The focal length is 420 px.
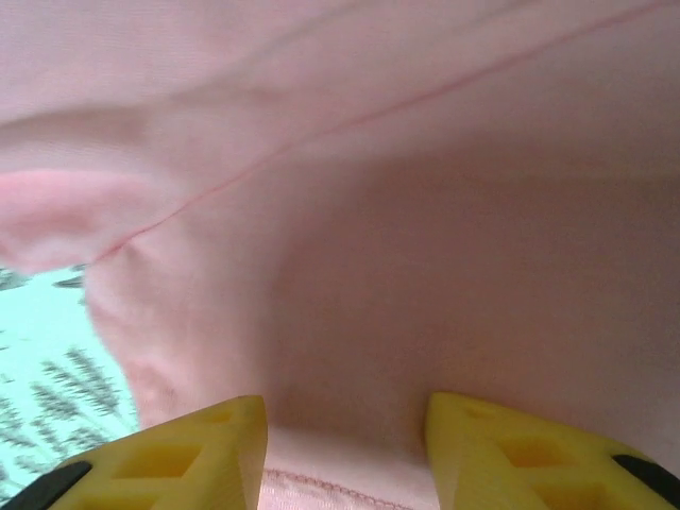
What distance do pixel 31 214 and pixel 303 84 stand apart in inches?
2.92

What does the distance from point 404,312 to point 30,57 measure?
9.7cm

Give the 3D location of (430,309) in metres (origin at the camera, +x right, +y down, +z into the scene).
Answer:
(0.018, 0.011, 0.085)

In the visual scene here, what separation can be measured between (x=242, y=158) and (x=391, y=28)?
0.037 metres

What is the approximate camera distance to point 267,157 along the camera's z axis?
8.3cm

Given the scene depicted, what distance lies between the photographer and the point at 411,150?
0.077m

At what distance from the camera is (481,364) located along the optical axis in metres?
0.085

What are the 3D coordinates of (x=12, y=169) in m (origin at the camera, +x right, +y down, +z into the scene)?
(-0.078, -0.020, 0.097)

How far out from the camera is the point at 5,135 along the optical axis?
0.311 feet

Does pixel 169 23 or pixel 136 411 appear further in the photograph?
pixel 136 411

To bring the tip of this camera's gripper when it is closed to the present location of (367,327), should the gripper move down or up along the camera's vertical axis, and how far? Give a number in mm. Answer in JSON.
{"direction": "up", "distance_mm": 20}

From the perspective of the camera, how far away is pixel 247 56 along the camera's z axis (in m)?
0.079

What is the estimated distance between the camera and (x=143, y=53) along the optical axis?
8.3 centimetres

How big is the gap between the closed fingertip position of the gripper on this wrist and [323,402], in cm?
0.6

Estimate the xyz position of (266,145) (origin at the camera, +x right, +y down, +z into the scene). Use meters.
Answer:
(-0.015, -0.022, 0.082)

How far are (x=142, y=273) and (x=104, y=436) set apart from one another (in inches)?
2.09

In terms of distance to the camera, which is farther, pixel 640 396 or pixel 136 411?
pixel 136 411

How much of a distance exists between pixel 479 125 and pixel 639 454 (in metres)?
0.059

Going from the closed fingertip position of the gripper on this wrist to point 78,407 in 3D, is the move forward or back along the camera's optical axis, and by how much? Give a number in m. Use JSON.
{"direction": "forward", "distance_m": 0.019}

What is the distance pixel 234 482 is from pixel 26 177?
0.085m

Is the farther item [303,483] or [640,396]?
[303,483]

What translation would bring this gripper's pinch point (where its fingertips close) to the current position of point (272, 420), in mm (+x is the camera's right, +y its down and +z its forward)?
(-18, 4, 6)

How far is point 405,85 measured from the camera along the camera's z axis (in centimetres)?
7.4

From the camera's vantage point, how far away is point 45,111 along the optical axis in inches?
3.58

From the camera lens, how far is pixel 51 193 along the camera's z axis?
0.316ft
